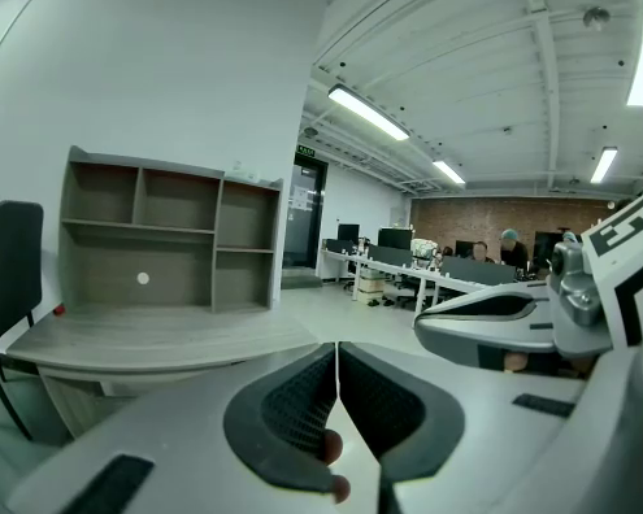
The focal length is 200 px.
Q1. Along the viewing direction, how far away is the point at [317, 281]? Reply in plain English.
A1. 3.97 m, roughly.

Q2. What's the z-distance of the point at [231, 326] from the camera? Reply in plain English.
A2. It's roughly 0.69 m from the lens.

Q3. Is the point at [243, 258] nearer the camera than the point at [296, 166], or is it the reverse? Reply in plain English.
A3. The point at [243, 258] is nearer.

Q4. Depth order question: does the point at [177, 304] come after the point at [360, 217] going away from the camera?
A4. no

Q5. How far away from the viewer does the point at [340, 159] sit? Reply in plain English.
A5. Close to 3.69 m.

Q6. Please determine how far apart the point at [243, 258] and the point at [296, 166] are. Reply in plain English.
A6. It's about 3.38 m.

Q7. Straight-line distance, the point at [360, 217] to the point at [231, 326]? Reply in plain English.
A7. Just about 4.25 m.

